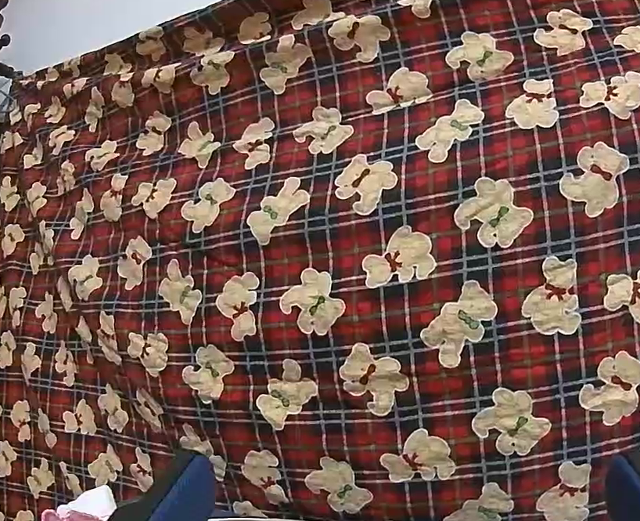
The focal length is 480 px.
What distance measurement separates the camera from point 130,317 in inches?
24.86

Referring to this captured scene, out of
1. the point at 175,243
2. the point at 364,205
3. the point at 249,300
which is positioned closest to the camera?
the point at 364,205

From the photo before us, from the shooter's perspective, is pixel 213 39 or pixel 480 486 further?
pixel 213 39

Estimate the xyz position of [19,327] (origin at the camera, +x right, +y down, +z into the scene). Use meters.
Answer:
(-0.579, 0.104, 0.780)

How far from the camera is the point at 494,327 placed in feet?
1.441

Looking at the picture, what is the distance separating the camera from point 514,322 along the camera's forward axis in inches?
17.03

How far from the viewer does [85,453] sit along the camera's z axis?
27.49 inches

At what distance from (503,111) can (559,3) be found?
0.181 m

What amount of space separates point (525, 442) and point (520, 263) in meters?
0.178

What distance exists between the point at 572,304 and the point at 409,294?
16.2cm

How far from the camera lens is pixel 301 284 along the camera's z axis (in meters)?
0.528

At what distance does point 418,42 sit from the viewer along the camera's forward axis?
0.537m

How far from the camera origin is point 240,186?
0.593 metres

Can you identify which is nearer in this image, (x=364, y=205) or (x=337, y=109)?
(x=364, y=205)

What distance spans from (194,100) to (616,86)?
55.0cm

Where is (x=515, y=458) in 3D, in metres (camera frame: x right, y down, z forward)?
(0.191, 0.196, 0.419)

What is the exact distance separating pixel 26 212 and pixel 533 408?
0.955m

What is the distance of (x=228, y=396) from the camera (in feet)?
1.801

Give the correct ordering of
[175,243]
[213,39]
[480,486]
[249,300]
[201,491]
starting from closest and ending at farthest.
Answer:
1. [201,491]
2. [480,486]
3. [249,300]
4. [175,243]
5. [213,39]

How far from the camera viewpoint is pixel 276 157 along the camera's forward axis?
23.15 inches

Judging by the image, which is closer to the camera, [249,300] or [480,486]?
[480,486]

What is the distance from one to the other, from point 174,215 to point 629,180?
21.34 inches

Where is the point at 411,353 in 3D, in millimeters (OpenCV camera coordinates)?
(91, 93, 467)
